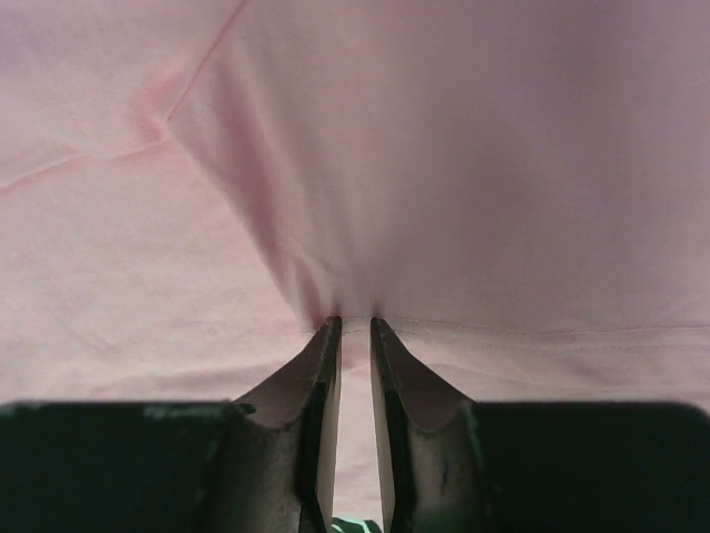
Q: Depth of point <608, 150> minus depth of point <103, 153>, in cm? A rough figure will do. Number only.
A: -3
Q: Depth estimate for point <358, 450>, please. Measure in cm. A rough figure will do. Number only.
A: 21
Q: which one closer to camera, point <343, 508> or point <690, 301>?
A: point <690, 301>
